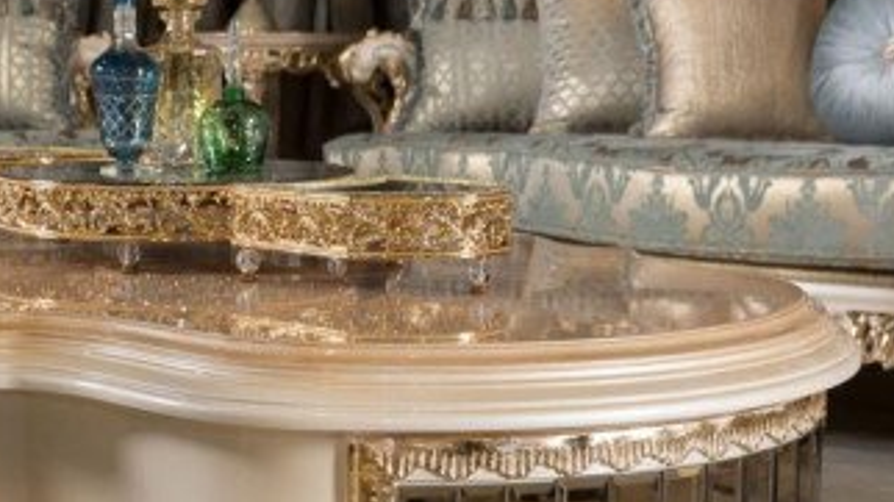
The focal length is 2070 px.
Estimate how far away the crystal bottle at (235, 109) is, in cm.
233.2
